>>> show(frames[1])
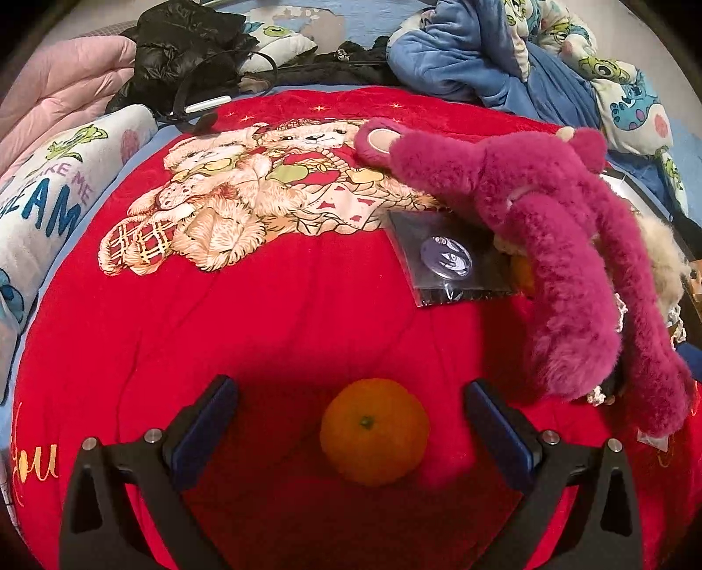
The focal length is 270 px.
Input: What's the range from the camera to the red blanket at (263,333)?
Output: I'd estimate 12 centimeters.
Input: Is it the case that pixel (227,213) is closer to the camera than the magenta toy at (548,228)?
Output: No
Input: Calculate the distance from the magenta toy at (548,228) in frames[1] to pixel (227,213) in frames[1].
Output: roughly 19 centimeters
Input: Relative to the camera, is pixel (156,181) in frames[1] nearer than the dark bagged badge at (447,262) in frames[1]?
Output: No
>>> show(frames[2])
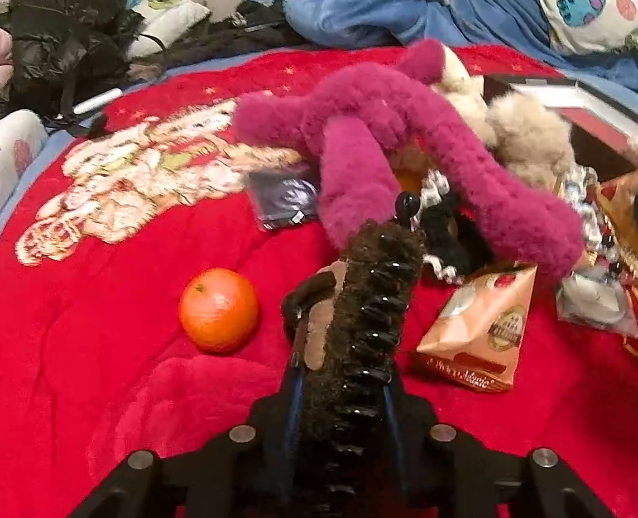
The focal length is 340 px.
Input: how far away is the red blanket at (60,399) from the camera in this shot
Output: Around 13 centimeters.
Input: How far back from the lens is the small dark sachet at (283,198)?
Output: I'd say 22 centimeters.
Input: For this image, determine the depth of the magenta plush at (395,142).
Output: I'd estimate 18 centimeters.
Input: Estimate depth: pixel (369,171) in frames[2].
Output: About 14 centimeters from the camera.
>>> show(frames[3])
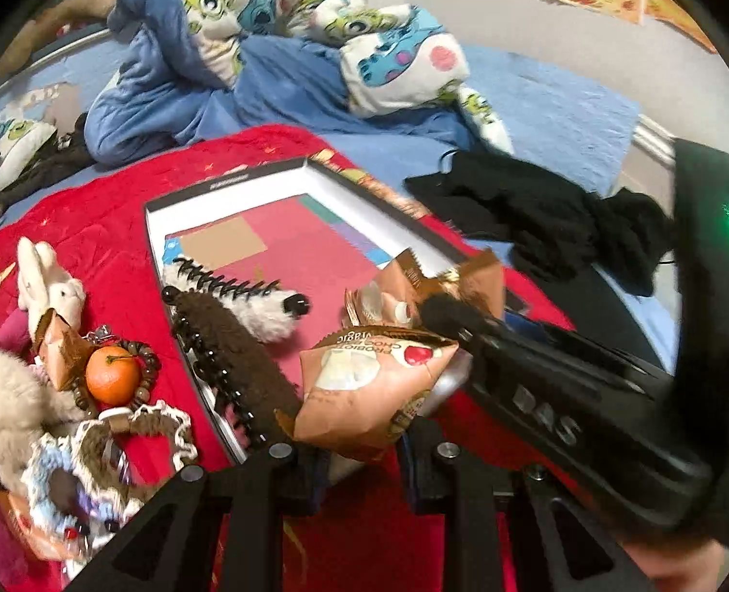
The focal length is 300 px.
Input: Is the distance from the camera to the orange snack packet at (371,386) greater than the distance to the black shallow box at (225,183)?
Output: No
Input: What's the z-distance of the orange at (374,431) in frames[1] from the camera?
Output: Roughly 7 centimeters.
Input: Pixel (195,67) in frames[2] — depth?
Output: 73 centimeters.
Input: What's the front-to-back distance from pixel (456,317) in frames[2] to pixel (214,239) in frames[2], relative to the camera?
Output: Around 9 centimeters, I think.
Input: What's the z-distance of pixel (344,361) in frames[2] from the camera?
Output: About 10 centimeters from the camera.
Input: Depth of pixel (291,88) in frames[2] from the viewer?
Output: Maybe 45 centimeters.
